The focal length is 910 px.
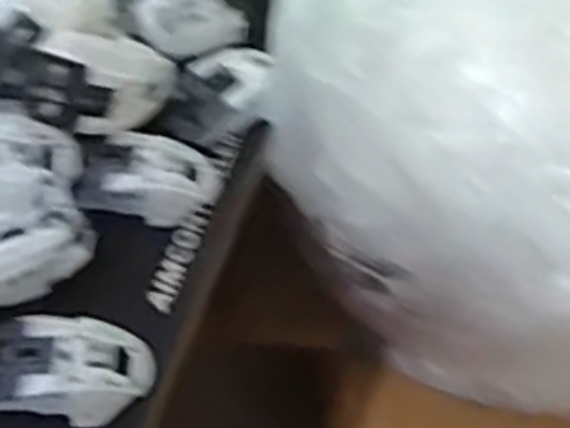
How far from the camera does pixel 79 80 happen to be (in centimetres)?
63.9

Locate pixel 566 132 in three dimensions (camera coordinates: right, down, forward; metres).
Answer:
(0.201, -0.059, 0.648)

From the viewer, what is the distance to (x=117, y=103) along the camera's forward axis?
656 millimetres

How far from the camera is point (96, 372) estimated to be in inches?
22.48

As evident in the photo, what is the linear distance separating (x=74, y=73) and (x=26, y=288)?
0.500 ft

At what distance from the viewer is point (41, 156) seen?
64.6cm

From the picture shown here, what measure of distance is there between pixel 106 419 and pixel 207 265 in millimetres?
131

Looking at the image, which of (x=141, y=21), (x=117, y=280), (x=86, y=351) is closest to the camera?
(x=86, y=351)

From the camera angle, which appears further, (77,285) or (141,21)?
(141,21)

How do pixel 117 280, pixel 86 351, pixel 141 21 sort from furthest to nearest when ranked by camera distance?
pixel 141 21 > pixel 117 280 > pixel 86 351

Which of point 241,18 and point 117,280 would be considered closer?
point 117,280

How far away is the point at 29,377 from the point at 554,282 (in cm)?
33.9

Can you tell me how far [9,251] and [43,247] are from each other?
0.069 feet

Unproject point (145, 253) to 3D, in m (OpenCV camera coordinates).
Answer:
(-0.099, 0.028, 0.653)

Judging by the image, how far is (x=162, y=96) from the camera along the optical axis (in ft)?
2.268

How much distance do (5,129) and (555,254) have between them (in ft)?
1.261

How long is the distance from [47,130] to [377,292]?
0.330 m

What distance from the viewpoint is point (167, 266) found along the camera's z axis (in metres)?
0.648

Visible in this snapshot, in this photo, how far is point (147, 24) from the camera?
27.96 inches

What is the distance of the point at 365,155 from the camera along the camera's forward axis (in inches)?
24.55

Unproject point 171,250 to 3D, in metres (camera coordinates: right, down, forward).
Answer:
(-0.081, 0.026, 0.654)

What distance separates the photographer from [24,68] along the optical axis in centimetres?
63.1
